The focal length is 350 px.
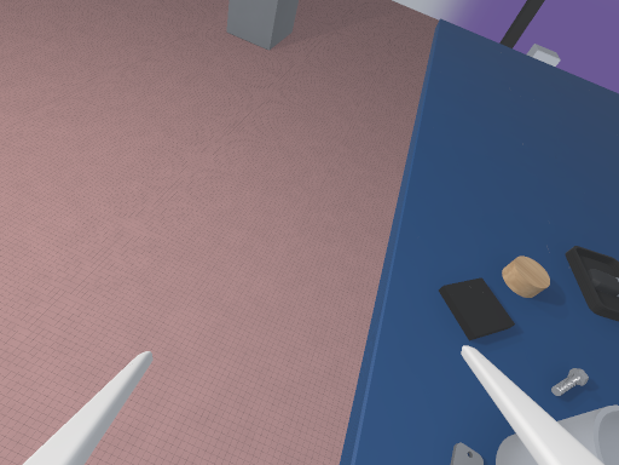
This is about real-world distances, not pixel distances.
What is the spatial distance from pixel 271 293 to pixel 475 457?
86.6 cm

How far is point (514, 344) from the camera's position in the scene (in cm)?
32.4

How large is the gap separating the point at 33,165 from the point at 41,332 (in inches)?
24.39

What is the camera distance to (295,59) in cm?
220.4

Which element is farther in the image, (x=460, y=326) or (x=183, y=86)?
(x=183, y=86)

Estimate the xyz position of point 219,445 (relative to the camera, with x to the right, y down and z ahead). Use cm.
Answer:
(-20.6, 48.5, 79.1)

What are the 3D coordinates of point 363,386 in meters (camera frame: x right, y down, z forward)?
(0.042, 0.120, 0.270)

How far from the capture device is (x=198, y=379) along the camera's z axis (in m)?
0.87

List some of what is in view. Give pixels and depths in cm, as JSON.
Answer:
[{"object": "bolt", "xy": [571, 382], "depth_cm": 30.2}, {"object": "tile", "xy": [475, 308], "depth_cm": 32.8}, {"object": "tray", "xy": [586, 282], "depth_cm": 39.6}, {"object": "cylinder", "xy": [526, 276], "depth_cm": 35.9}]

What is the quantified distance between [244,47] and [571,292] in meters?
2.22

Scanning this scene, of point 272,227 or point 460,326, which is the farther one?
point 272,227

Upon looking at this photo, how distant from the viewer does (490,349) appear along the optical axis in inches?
12.34

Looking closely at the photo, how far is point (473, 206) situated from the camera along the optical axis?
17.81 inches

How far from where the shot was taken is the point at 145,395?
815 millimetres

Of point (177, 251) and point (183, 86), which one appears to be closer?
point (177, 251)

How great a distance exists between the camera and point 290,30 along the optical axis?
243.0 cm

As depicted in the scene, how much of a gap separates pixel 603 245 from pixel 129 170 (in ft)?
4.36

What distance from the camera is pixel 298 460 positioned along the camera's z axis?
81.2 cm
